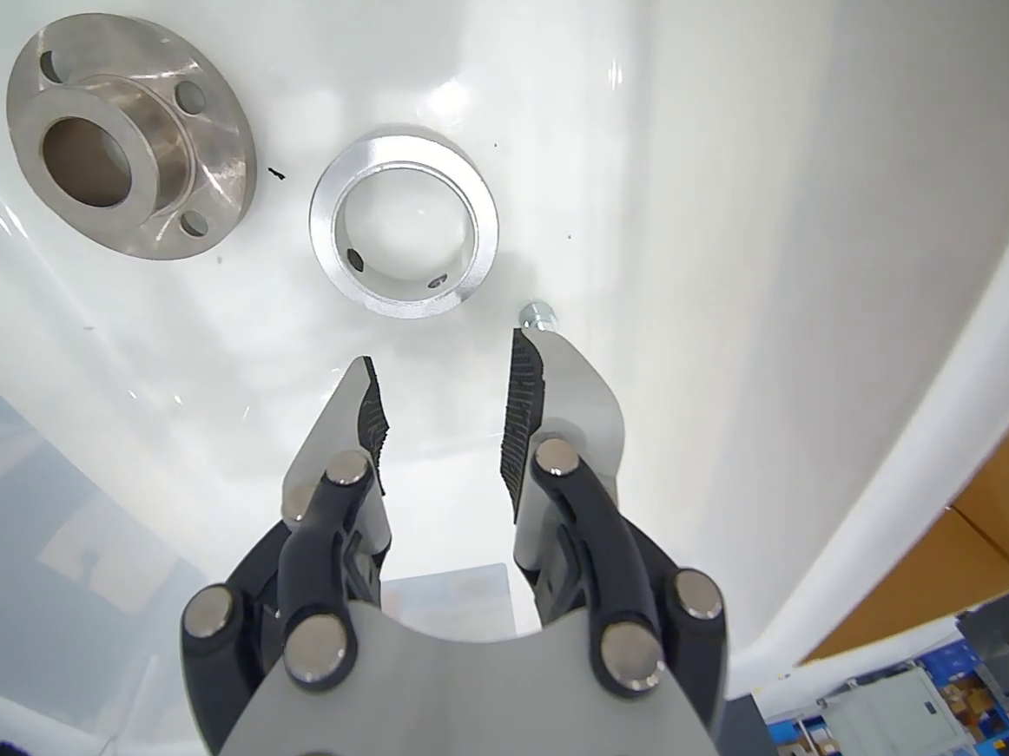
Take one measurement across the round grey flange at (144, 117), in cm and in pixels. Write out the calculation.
Physical span: about 4.8 cm
Edge pixels: (61, 216), (200, 53)
Span in pixels = sqrt((200 - 61)^2 + (216 - 53)^2) = 214 px
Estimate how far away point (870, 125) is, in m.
0.099
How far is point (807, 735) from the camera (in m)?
4.479
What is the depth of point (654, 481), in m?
0.212
